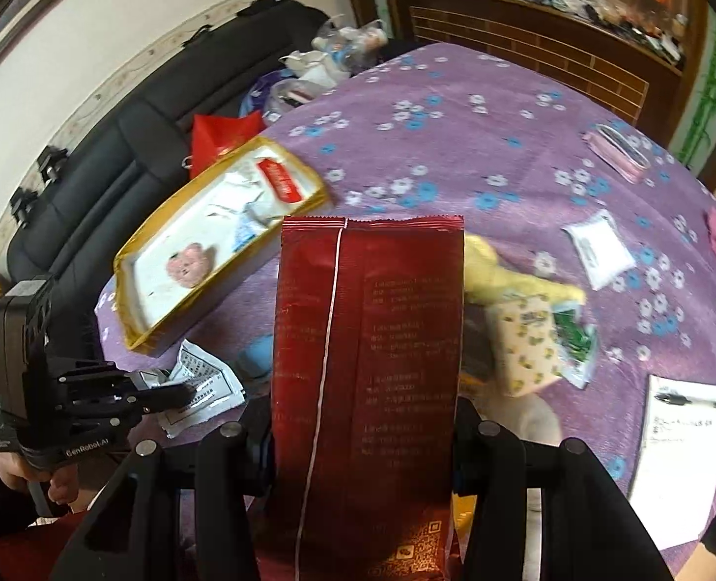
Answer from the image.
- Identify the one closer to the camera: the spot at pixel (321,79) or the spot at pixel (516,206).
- The nearer one is the spot at pixel (516,206).
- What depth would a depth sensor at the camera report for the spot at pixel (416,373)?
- Looks like 7.8 centimeters.
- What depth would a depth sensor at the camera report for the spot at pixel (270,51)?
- That's 94.7 centimeters.
